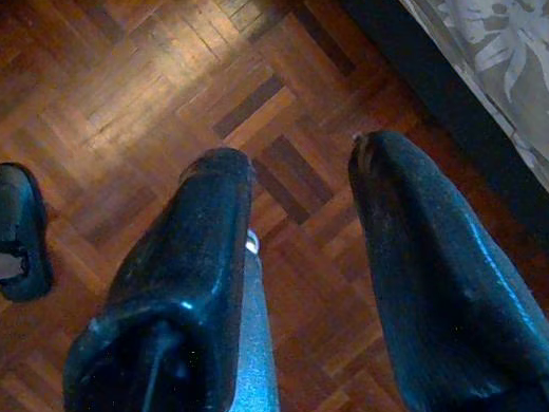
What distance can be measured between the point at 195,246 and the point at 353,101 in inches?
24.63

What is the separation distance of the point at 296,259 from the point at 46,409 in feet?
1.47

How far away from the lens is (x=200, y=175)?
0.248ft

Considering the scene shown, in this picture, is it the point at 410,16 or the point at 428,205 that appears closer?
the point at 428,205

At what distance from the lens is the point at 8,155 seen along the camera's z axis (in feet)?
2.06

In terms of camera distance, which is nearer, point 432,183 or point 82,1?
point 432,183

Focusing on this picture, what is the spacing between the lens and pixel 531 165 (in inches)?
19.14

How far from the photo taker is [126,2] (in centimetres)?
60.3

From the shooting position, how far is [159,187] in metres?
0.65

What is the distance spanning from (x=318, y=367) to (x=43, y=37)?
2.159 ft

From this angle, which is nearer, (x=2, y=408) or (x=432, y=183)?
(x=432, y=183)

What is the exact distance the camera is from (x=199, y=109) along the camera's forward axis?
63.5 centimetres

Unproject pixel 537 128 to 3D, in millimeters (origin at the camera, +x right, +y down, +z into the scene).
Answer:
(278, -82, 428)

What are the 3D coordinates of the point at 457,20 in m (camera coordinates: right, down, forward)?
(0.176, -0.178, 0.390)

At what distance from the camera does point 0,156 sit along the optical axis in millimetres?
629

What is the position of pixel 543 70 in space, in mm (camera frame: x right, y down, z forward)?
(242, -122, 362)

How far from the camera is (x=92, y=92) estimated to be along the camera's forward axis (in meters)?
0.62

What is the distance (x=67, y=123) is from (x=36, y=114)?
0.04 metres

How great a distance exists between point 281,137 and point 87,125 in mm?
285

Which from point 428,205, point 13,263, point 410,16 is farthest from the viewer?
point 13,263

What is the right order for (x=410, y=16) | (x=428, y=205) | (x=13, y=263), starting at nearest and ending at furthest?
(x=428, y=205) → (x=410, y=16) → (x=13, y=263)

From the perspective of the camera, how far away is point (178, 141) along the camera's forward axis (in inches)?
25.21

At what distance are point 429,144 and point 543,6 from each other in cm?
36.4
